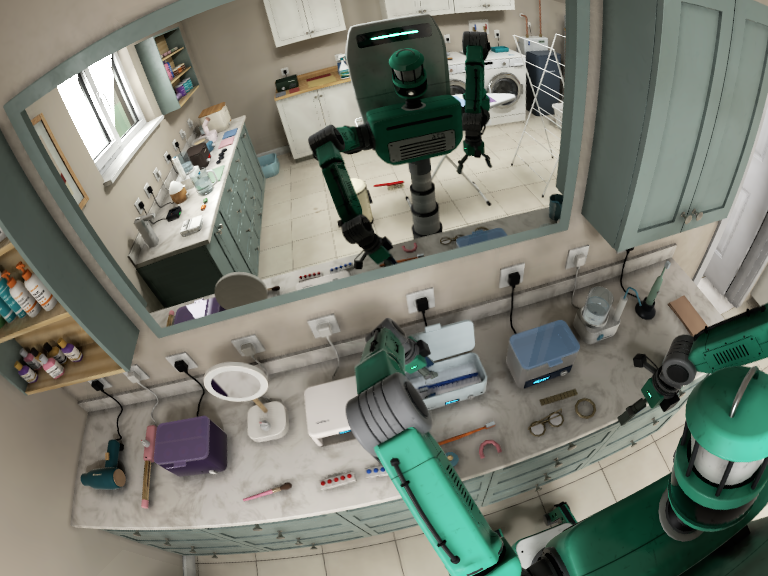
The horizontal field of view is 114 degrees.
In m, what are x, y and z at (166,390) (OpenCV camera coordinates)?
(-0.782, 0.368, 1.206)

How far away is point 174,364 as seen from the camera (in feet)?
3.629

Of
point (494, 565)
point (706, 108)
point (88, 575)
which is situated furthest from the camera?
point (88, 575)

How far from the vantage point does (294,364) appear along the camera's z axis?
123.4cm

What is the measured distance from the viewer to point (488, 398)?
3.502ft

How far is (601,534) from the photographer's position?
404 mm

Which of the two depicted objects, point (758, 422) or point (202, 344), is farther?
point (202, 344)

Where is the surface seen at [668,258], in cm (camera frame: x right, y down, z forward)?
(117.5, -12.2, 129.5)

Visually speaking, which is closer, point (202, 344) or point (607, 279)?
point (202, 344)

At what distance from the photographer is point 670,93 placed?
59.5cm

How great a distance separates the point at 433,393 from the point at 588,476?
1.157 m

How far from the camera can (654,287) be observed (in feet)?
3.496

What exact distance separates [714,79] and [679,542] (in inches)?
37.25

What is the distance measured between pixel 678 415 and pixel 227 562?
251.1 cm

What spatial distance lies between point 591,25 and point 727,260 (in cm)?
232.6

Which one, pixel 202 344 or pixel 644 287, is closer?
pixel 202 344

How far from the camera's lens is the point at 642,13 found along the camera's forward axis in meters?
0.516

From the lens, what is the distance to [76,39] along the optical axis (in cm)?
46.1

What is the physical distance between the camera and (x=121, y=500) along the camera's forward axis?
3.132ft

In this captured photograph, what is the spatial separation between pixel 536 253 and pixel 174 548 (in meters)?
1.928

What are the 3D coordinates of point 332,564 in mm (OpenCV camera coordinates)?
(-240, 1287, 1471)

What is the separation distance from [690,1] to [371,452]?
1021mm

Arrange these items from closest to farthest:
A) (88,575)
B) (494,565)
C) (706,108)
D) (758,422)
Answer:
(758,422) → (494,565) → (706,108) → (88,575)
